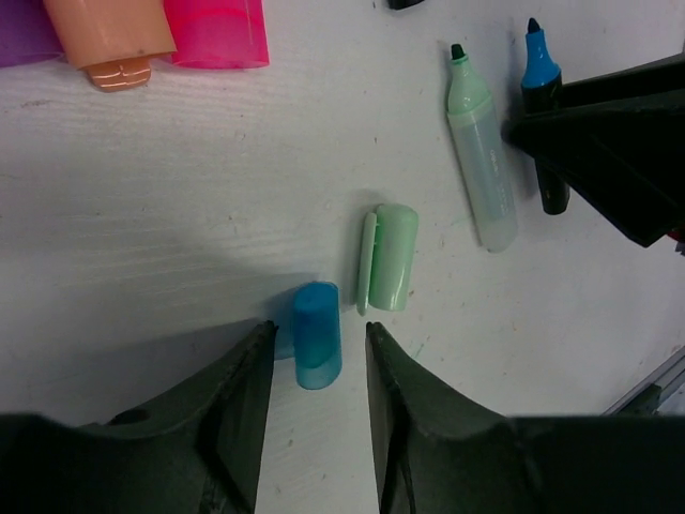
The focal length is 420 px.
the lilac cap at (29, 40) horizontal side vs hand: left
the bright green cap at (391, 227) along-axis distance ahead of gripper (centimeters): 3.2
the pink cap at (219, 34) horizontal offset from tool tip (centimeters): left 2.5
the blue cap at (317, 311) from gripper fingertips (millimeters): 11
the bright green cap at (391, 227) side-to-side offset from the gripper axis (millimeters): right 24
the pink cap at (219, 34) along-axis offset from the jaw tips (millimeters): 33
